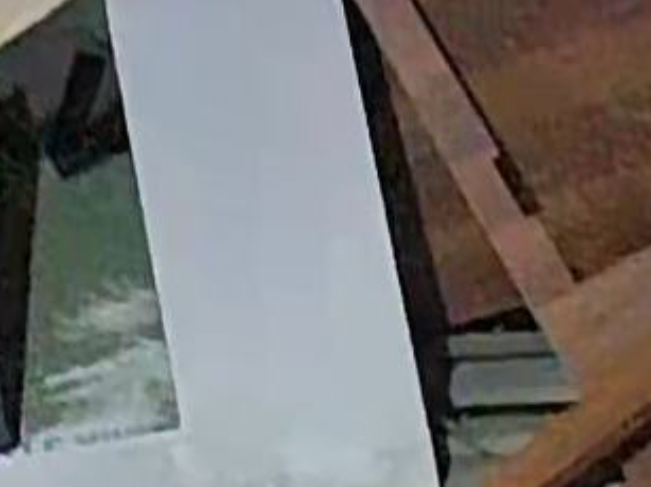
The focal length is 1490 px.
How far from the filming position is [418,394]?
1.272m

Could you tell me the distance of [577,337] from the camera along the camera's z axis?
50.72 inches

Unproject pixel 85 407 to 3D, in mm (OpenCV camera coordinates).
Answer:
(-194, 134, 1199)

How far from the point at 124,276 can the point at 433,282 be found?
259mm

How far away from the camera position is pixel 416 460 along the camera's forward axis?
1262mm

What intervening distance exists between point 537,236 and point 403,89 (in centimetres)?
18.6

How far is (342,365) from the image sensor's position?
125.1 cm

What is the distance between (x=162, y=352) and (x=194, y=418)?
0.204 feet

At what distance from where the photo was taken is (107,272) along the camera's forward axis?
4.025 feet

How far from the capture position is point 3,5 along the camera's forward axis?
4.224 feet

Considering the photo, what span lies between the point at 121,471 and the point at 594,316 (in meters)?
0.418

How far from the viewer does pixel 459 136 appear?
3.981 ft

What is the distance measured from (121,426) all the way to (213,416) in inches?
3.07

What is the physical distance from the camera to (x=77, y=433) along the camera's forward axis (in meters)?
1.186

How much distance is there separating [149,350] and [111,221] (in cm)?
11.4

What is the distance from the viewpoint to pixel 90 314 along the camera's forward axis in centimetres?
122.7

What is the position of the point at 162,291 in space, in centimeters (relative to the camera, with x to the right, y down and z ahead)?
(-13.7, 4.0, 124.7)

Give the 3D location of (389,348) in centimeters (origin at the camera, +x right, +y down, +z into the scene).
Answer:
(5.3, 8.8, 125.5)
